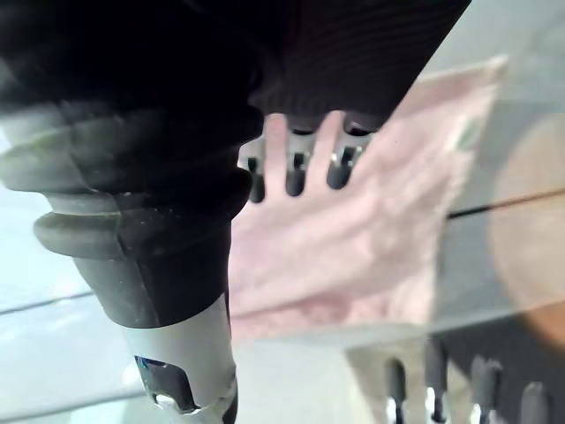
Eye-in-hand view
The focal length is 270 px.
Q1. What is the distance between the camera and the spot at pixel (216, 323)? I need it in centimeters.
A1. approx. 8 centimeters

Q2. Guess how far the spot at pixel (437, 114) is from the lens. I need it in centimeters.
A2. approx. 33 centimeters

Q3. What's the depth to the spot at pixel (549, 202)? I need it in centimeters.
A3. approx. 40 centimeters

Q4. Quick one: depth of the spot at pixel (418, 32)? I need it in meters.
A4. approx. 0.06 meters

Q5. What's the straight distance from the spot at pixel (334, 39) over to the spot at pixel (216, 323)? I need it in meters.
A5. approx. 0.08 meters

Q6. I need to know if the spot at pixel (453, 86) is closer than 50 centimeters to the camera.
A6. yes

